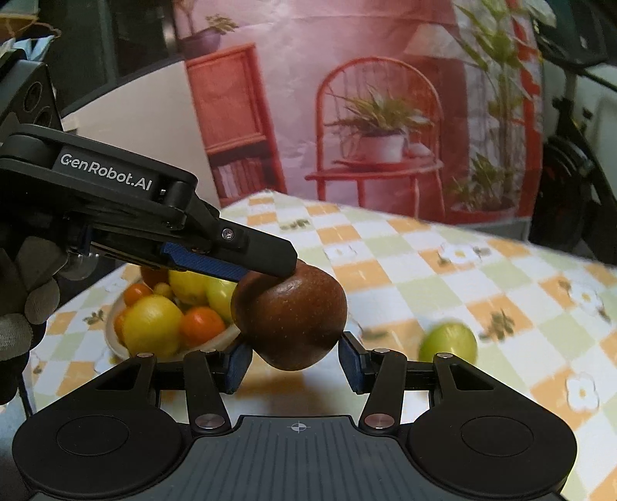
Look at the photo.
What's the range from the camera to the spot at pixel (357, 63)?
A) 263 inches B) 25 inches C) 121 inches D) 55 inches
B) 25 inches
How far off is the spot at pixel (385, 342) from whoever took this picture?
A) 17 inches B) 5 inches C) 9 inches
C) 9 inches
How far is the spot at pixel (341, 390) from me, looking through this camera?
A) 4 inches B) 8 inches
B) 8 inches
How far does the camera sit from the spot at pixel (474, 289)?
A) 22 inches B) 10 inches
B) 10 inches
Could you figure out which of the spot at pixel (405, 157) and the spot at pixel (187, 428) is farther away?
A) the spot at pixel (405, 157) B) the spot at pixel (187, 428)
A) the spot at pixel (405, 157)
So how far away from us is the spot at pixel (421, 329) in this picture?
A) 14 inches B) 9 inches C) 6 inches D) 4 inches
B) 9 inches
